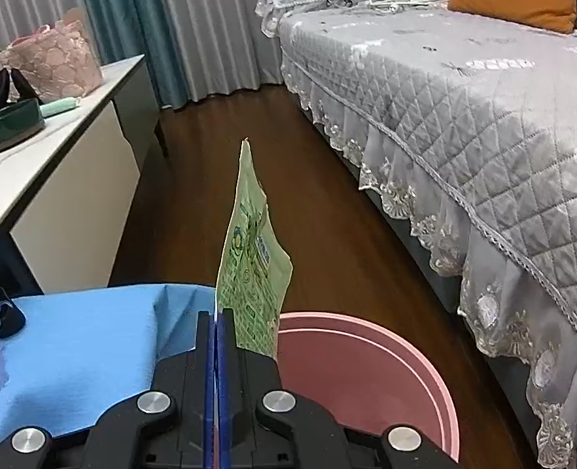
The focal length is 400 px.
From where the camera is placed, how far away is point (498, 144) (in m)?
0.381

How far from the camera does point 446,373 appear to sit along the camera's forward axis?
58.3 centimetres

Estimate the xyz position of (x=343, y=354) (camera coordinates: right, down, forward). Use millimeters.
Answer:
(54, 110, 362)

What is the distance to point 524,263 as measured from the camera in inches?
14.61

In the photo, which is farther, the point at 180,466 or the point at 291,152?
the point at 291,152

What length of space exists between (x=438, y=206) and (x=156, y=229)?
770mm

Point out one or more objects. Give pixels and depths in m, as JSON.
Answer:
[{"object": "pink bin", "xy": [422, 386], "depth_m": 0.299}, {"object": "grey quilted sofa", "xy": [540, 138], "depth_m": 0.319}, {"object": "white sideboard", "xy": [4, 190], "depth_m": 0.384}, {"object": "green snack wrapper", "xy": [252, 282], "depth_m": 0.149}]

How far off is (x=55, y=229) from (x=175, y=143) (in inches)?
47.99

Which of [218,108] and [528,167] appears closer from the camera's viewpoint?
[528,167]

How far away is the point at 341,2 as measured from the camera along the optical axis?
1.419 m

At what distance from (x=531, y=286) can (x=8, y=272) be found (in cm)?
55.4

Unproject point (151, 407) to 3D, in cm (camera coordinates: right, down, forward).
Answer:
(-2.7, 3.6, 7.5)

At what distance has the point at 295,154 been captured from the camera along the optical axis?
52.55 inches

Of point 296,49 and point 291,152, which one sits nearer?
point 296,49

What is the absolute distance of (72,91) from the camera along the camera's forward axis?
0.762m

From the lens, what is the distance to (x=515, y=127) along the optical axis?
1.151 ft

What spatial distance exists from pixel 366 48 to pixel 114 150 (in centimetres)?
55.1

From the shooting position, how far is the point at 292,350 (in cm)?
37.3
